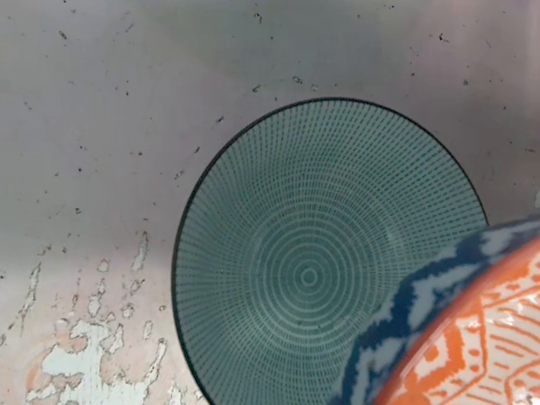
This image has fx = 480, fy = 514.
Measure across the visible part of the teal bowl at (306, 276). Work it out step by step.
True span ≈ 10.6 cm
Opposite edges: (204, 395), (403, 115)
Apparent span = √((403 − 204)² + (395 − 115)²) = 344 px
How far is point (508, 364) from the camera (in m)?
0.140
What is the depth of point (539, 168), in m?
0.273
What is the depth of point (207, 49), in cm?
23.1
